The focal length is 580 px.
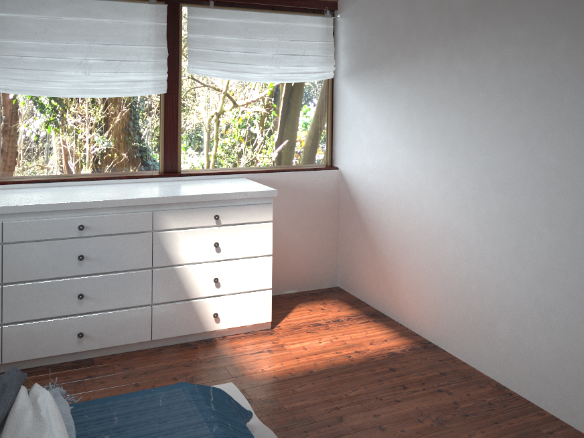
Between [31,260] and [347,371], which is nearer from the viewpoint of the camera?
[31,260]

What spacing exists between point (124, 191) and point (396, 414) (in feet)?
6.23

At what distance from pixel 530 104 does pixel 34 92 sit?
2859mm

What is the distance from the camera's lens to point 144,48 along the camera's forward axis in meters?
3.75

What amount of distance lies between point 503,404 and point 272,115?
238cm

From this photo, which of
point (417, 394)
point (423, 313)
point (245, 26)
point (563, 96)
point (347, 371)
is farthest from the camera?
point (245, 26)

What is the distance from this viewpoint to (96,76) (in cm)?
363

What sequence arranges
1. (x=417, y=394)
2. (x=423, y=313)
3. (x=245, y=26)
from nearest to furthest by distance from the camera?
(x=417, y=394)
(x=423, y=313)
(x=245, y=26)

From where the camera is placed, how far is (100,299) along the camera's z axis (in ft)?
10.9

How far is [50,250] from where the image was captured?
317 cm

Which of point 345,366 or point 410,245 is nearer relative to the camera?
point 345,366

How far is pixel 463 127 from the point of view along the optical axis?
10.7 feet

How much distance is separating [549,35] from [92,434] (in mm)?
2516

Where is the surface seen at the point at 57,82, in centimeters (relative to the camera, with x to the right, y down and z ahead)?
(-149, -85, 357)

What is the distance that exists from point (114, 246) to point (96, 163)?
2.67ft

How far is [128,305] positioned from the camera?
11.2 feet

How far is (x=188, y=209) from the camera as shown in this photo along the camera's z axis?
11.4 ft

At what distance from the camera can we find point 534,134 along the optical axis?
283 centimetres

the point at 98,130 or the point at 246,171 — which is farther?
the point at 246,171

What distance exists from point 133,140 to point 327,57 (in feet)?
5.17

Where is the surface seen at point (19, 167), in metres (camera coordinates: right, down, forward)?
(-1.73, -0.32, 3.66)

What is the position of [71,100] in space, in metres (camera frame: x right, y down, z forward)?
(-1.44, -0.76, 3.71)

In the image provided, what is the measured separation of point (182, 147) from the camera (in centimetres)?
409
